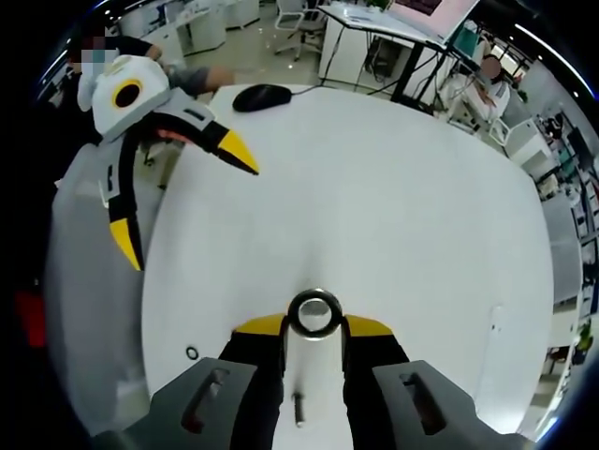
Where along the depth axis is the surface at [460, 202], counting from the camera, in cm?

Around 28.1 cm.

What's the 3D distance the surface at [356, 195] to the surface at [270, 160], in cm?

Roughly 13.0 cm.

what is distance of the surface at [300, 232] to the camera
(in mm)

It's about 238 mm away.

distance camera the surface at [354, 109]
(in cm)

Roughly 32.4 cm.

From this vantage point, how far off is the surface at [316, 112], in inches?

The surface at [316, 112] sits about 12.2 in away.

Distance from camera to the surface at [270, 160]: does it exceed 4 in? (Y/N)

Y

